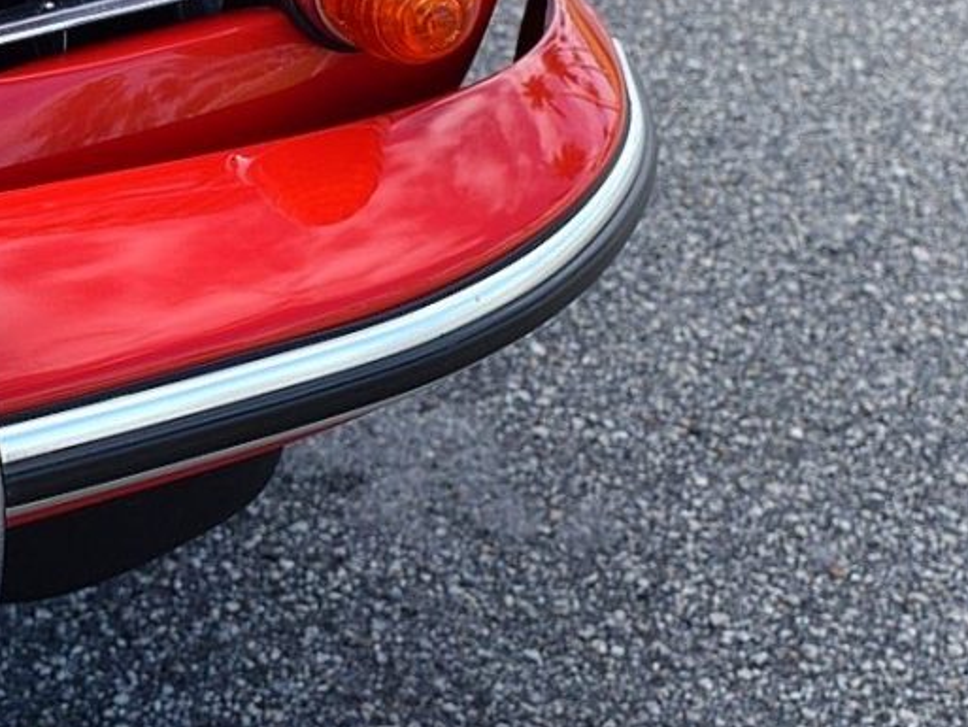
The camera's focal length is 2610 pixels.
**Width of the black rubber bumper trim located at x=333, y=389 please. Report lengths in centimetres. Just the number.**
2.9

**Depth estimate for the black rubber bumper trim located at x=333, y=389, please. Report lengths in centimetres. Just the number.**
100.8

**Please determine how far apart the chrome trim strip located at x=353, y=340 and the black rubber bumper trim located at x=333, y=389 are. Report lengths in centimetres. Just the number.**
2.1

